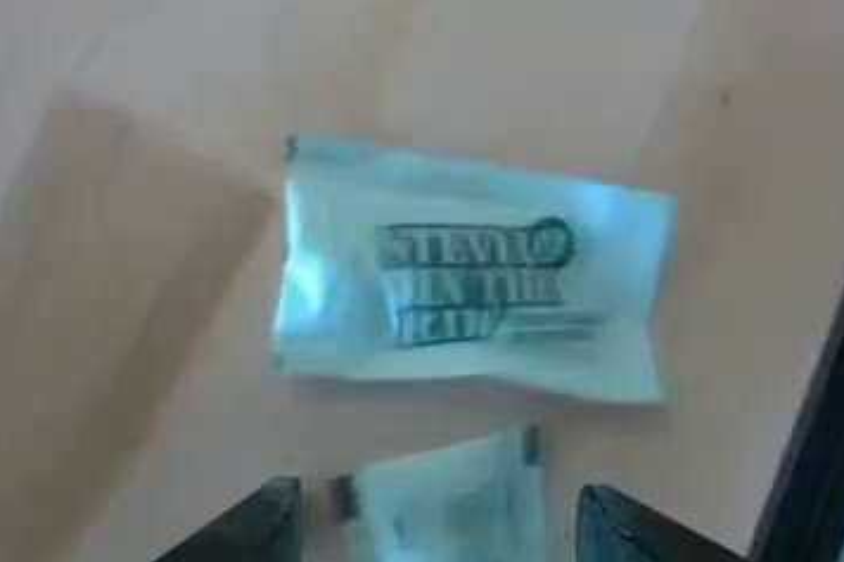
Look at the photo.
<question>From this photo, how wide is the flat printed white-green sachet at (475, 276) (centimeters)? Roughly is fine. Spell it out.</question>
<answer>Three centimetres.</answer>
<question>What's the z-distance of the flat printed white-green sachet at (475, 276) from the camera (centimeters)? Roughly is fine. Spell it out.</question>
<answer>Eleven centimetres.</answer>
